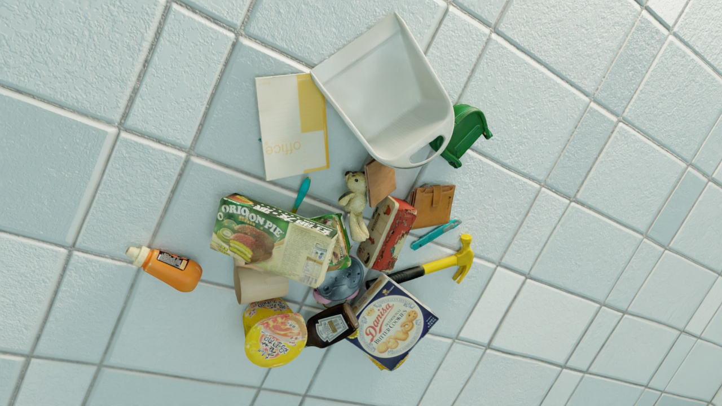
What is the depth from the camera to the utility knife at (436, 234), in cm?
129.8
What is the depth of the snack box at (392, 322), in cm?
125.9
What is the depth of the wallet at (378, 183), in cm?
113.9
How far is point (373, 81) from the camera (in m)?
0.97
